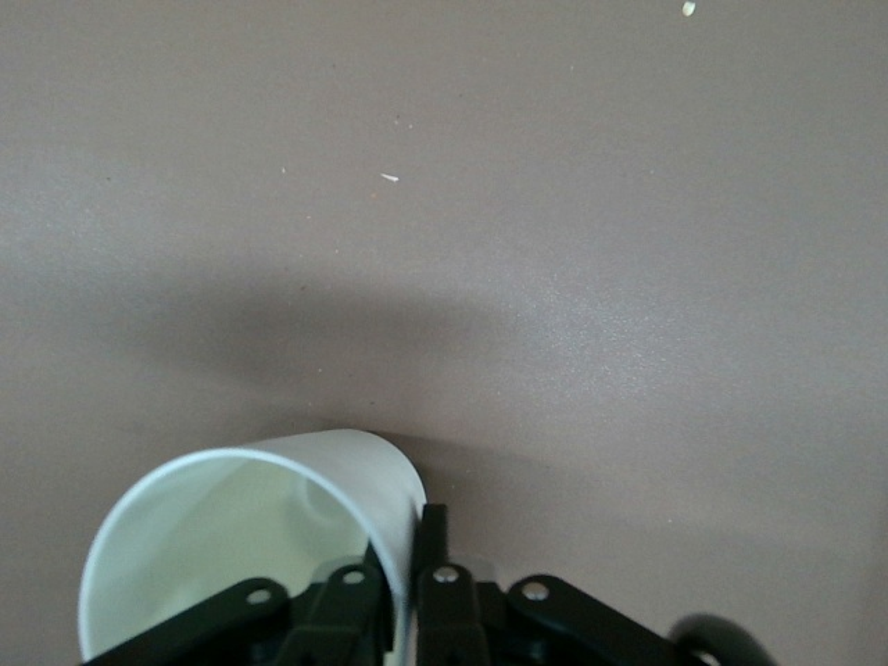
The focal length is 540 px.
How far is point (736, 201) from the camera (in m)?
0.195
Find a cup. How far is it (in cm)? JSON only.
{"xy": [287, 505], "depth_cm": 19.9}
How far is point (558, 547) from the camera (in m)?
0.196
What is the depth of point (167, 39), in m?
0.195
